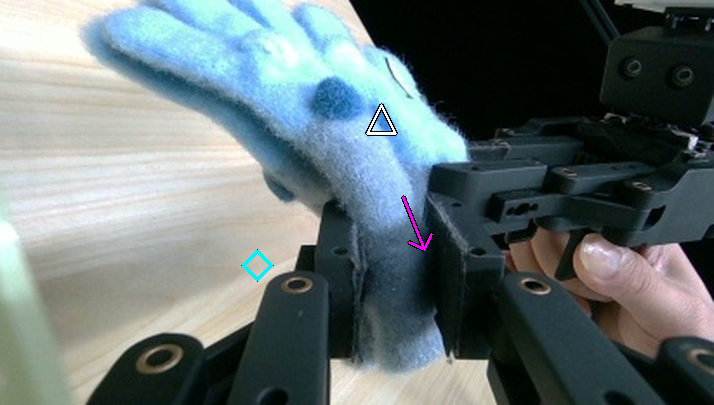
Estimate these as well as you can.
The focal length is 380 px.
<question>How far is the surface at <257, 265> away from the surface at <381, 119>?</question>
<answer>Close to 0.157 m.</answer>
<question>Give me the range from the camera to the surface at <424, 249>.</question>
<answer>Estimated at 0.093 m.</answer>
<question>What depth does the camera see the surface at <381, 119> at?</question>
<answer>It's roughly 0.101 m from the lens.</answer>
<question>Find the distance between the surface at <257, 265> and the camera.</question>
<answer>I'd say 0.230 m.</answer>
